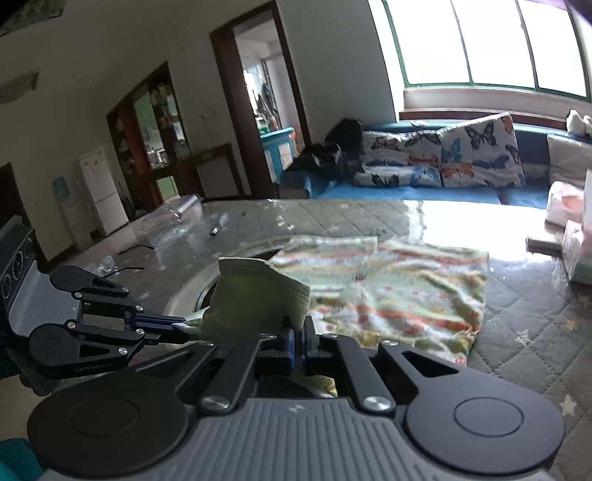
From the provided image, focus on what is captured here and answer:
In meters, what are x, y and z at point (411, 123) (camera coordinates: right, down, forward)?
(0.846, -0.973, 1.723)

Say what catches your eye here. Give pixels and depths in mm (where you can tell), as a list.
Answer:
- garment (400,292): 307 mm
- green band (259,300)

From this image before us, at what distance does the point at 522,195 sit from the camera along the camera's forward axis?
3.827ft

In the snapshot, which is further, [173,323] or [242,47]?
[242,47]

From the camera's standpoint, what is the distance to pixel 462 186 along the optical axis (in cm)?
144.0

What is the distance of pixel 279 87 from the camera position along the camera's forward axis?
12.723 ft

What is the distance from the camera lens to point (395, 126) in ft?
5.794

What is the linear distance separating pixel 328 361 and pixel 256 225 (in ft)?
1.831

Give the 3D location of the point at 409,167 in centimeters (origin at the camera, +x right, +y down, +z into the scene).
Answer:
(75.0, -58.3, 163.8)

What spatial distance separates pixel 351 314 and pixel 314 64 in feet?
7.502

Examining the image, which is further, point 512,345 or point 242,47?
point 242,47

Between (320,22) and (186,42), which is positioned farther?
(186,42)

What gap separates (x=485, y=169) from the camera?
138.1cm

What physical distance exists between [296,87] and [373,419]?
2.516 meters

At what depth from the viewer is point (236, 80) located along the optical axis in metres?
2.398

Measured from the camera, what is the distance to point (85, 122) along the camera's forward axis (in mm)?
3237

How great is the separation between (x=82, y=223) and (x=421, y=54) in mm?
5280

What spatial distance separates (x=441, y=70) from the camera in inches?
75.58
